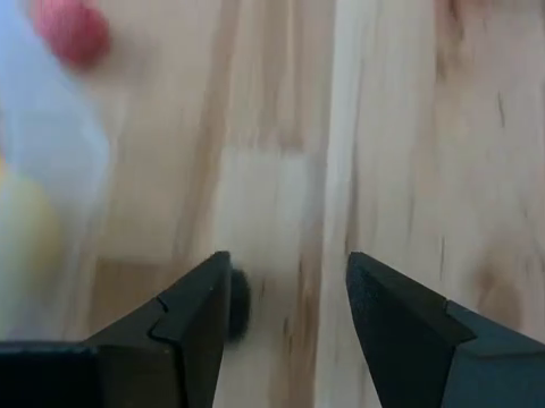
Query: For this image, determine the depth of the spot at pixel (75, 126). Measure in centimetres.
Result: 15 centimetres, roughly.
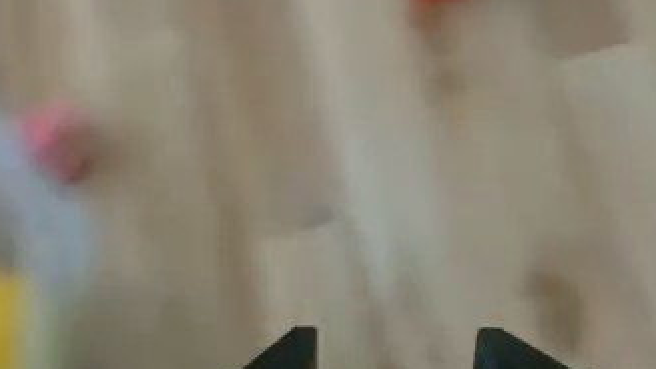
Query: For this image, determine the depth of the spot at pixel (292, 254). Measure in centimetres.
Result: 25 centimetres, roughly.
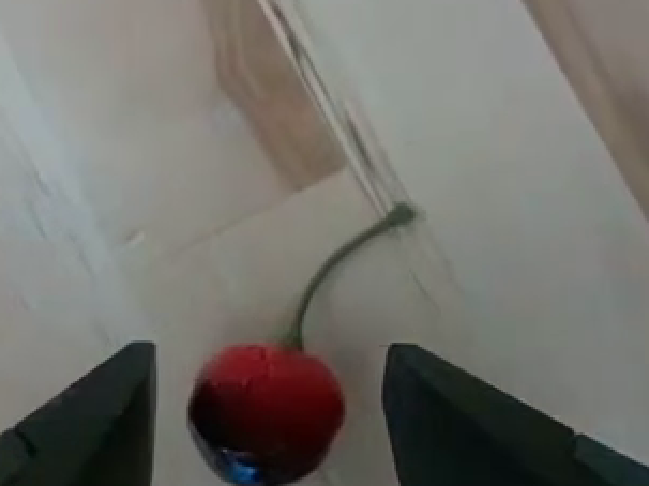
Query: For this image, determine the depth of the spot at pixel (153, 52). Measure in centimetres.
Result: 11 centimetres, roughly.
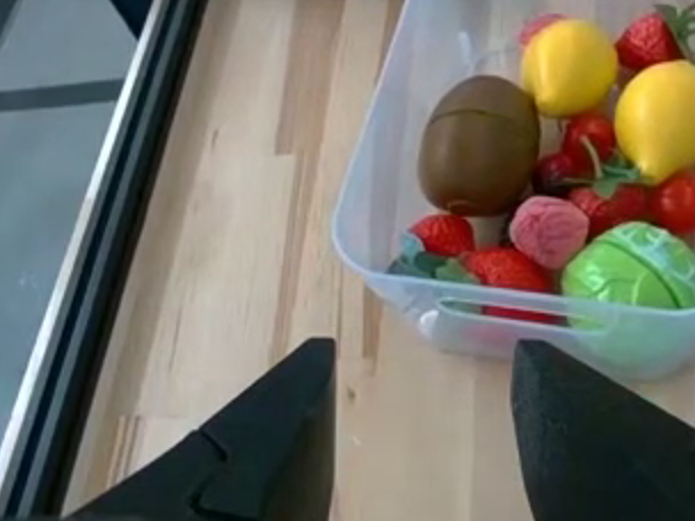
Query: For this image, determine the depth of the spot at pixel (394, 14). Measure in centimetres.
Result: 43 centimetres, roughly.
